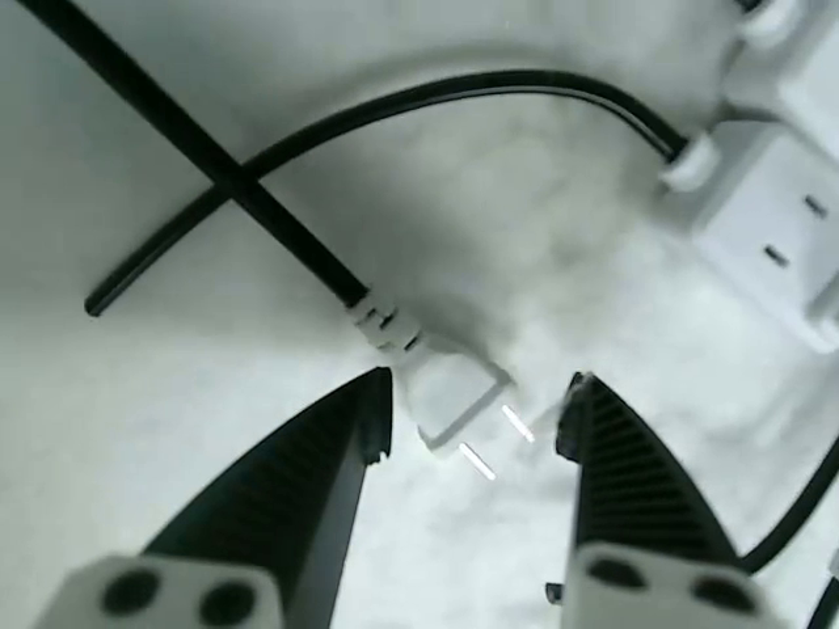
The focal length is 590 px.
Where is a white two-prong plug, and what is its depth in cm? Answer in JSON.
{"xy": [459, 393], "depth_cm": 14.3}
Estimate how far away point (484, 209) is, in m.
0.134
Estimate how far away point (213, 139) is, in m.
0.115
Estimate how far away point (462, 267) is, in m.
0.137
